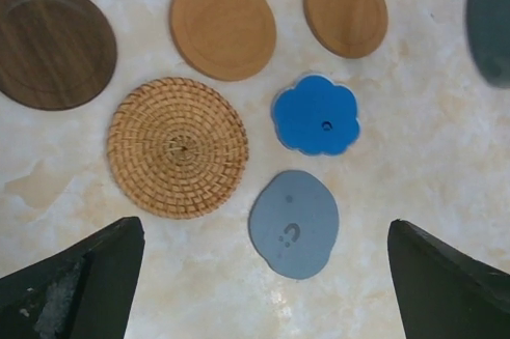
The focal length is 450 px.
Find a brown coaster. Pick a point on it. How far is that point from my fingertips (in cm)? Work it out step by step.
Where the fingertips would meet: at (261, 232), depth ≈ 14.9 cm
Brown coaster: at (176, 133), depth ≈ 33.9 cm
Forward = object depth − fingertip depth = 33.9 − 14.9 = 19.0 cm
Right of the fingertips ≈ -6.5 cm
Down from the fingertips ≈ -5.0 cm
Distance = √(forward² + right² + down²) = √(19.0² + (-6.5)² + (-5.0)²) = 20.7 cm
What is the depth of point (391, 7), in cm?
44.2
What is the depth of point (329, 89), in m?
0.402
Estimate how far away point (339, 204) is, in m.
0.399
